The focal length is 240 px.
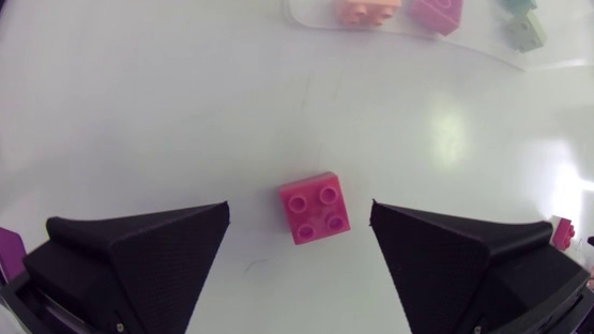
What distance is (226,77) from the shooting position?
0.446 ft

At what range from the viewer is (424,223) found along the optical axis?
0.07 meters

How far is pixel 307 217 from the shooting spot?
0.419 feet

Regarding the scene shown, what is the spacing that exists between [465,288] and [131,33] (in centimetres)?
23.1

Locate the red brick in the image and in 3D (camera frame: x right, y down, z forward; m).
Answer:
[315,207], at (0.010, 0.021, 0.127)

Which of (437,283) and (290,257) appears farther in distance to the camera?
(290,257)

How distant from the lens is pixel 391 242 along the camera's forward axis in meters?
0.10

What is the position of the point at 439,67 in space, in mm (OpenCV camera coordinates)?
(100, -67, 138)

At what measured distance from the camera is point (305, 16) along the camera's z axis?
13.3 cm

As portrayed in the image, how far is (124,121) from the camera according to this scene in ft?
0.45

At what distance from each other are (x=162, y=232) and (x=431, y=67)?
17.6cm

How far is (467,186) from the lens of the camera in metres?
0.15

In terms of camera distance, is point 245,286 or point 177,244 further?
point 245,286

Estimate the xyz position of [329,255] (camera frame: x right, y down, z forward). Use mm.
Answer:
(20, 57, 148)

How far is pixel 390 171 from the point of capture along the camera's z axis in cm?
14.4

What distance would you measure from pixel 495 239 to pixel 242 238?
134mm

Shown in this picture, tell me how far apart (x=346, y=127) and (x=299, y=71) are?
0.145 ft
